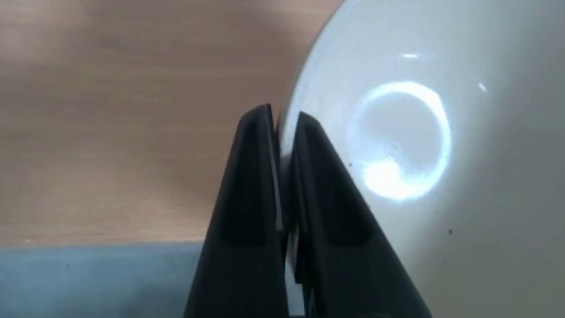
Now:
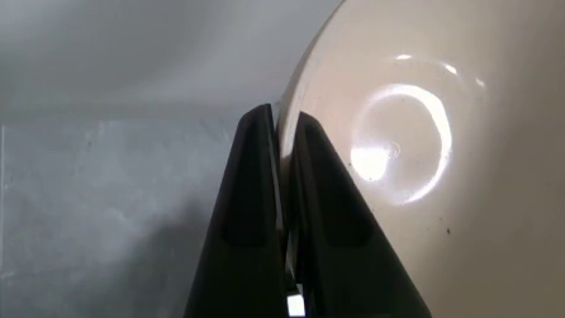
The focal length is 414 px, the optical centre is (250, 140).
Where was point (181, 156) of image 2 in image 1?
[140, 274]
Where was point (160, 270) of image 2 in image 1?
out of view
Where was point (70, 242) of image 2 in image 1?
out of view
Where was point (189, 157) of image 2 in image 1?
[146, 275]
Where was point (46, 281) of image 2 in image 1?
out of view
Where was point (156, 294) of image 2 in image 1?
out of view
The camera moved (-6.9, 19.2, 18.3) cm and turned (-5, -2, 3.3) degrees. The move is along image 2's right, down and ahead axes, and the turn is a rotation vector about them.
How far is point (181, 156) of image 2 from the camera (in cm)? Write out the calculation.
Match in image 1: (140, 274)
Lens distortion: small
Without the rotation = (140, 274) rotated by (5, 2, -3.3) degrees = (164, 240)
Disparity in y = 240 − 156 = 84 px
Pixels from centre = 240 − 140 = 100 px
Depth = (focal length × move down − pixels from centre × move ahead) ÷ disparity = (414 × 19.2 − 100 × 18.3) ÷ 84 = (7948.8 − 1830) ÷ 84 = 6118.8 ÷ 84 = 72.8 cm
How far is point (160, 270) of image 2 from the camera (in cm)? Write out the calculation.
Match in image 1: out of view, so can't triangulate
Depth ≈ 70.4 cm
